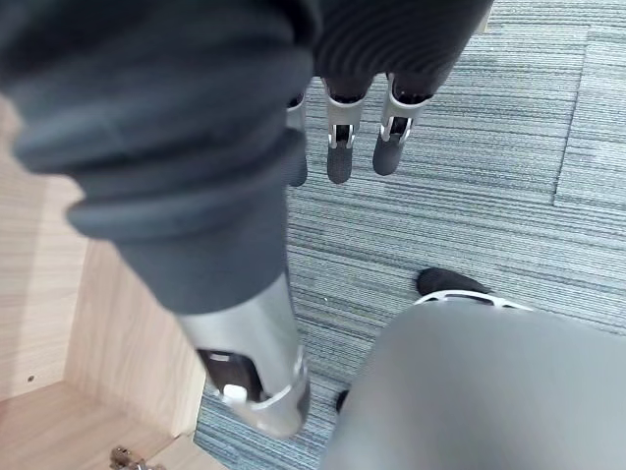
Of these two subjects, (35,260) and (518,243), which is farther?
(35,260)

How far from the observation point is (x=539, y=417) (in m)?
0.113

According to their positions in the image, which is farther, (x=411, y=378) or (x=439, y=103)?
(x=439, y=103)

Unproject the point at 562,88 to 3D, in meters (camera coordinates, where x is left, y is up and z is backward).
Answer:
(-0.414, 0.244, -0.513)

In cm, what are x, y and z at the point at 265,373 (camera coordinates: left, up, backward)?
(1.1, -3.2, -6.7)

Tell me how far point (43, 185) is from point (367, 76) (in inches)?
30.18

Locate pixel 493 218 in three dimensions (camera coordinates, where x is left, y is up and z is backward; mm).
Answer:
(-312, 28, -529)

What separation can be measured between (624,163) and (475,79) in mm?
271

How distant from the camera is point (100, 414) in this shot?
0.610 metres

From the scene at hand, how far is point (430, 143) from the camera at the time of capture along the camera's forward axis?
0.567 meters

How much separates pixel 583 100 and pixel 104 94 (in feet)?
2.268

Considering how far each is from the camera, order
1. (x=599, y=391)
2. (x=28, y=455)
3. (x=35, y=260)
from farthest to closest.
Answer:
(x=35, y=260) > (x=28, y=455) > (x=599, y=391)

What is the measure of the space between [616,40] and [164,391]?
1050 millimetres

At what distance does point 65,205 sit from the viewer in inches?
25.39

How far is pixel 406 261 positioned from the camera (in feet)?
1.856

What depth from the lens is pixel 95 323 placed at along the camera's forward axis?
2.223ft

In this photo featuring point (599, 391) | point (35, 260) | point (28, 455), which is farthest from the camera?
point (35, 260)

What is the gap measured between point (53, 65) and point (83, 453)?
730 mm

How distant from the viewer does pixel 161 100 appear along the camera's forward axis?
0.122ft

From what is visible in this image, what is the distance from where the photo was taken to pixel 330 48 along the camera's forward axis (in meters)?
0.070

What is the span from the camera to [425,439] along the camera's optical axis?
11.6 centimetres

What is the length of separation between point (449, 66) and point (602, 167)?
574 millimetres
